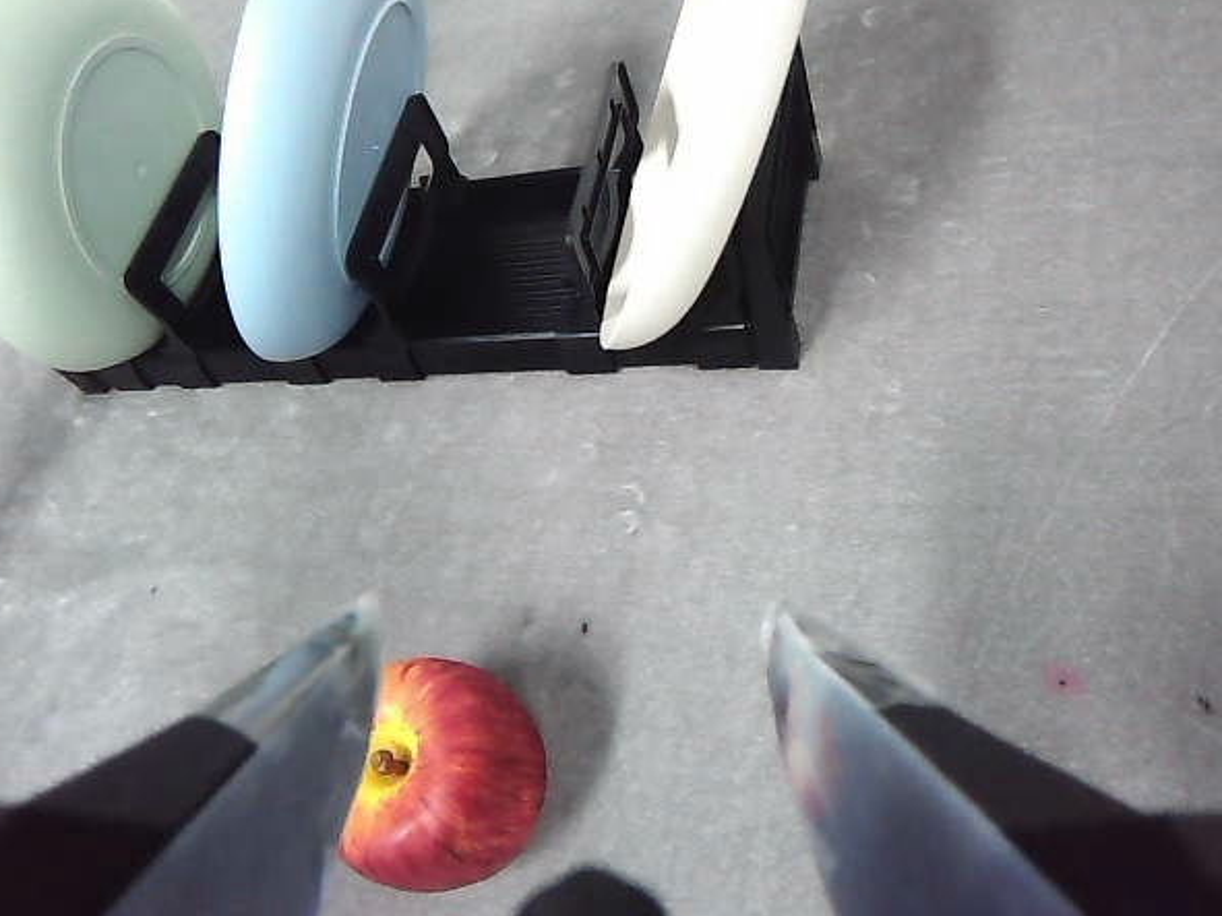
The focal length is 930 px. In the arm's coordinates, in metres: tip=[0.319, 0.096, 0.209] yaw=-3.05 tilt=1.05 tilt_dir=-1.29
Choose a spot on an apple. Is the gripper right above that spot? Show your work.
Apple: at (441, 774)
Where the gripper would land: (768, 913)
Error right in the picture ≈ -0.082 m
Error up in the picture ≈ 0.029 m
Picture right, in the arm's axes = (cos(yaw), sin(yaw)) = (cos(-3.05), sin(-3.05)) = (-0.996, -0.091)
Picture up, in the arm's axes = (-sin(yaw), cos(yaw)) = (0.091, -0.996)
Move = error right · picture right + error up · picture up = -0.082 · (-0.996, -0.091) + 0.029 · (0.091, -0.996) = (0.084, -0.021) m
New position = tip + move = (0.319, 0.096) + (0.084, -0.021) = (0.403, 0.075) m
Length of the move = √(0.084² + (-0.021)²) = 0.087 m
Lined up (within 0.02 m)? 0.087 ≥ 0.02, so no
